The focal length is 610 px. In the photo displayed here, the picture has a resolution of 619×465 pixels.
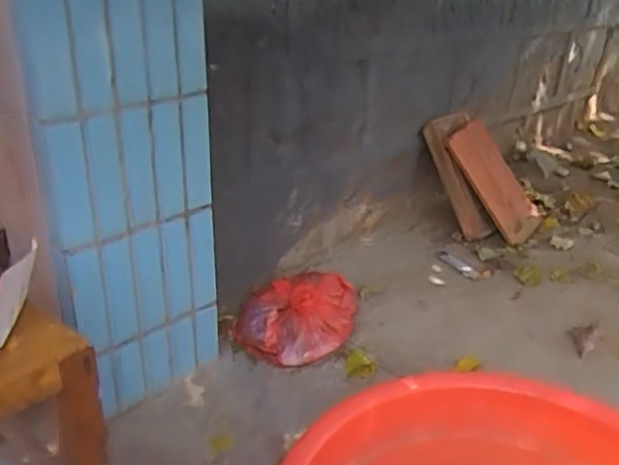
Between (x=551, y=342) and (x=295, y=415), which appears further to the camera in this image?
(x=551, y=342)

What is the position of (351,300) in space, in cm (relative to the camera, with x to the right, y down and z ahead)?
(9.0, 14.5, 131.1)

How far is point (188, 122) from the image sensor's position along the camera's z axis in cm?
100.6

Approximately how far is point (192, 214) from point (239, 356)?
0.328 meters

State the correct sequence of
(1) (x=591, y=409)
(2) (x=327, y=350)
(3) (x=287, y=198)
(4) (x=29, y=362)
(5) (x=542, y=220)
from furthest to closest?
(5) (x=542, y=220) → (3) (x=287, y=198) → (2) (x=327, y=350) → (1) (x=591, y=409) → (4) (x=29, y=362)

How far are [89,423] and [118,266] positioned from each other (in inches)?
13.52

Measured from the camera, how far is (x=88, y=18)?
0.934 m

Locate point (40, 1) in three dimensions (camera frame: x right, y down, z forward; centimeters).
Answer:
(-41.4, -35.6, 94.9)

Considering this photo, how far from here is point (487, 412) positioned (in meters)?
0.880

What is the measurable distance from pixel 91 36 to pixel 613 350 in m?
1.100

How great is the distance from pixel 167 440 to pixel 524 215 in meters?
1.058

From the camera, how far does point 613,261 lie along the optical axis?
1494mm

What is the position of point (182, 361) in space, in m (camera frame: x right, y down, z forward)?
(-0.235, 0.238, 1.137)

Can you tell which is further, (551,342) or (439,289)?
(439,289)

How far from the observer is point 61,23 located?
949mm

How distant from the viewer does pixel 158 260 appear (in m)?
1.050

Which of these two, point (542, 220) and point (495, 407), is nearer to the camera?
point (495, 407)

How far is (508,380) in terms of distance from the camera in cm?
89.0

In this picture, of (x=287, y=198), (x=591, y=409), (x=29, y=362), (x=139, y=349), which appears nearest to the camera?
(x=29, y=362)

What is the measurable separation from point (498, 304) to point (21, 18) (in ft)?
3.559

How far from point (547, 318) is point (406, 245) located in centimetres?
39.2

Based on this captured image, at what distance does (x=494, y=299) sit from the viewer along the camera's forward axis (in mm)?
1386

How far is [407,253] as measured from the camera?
59.40 inches
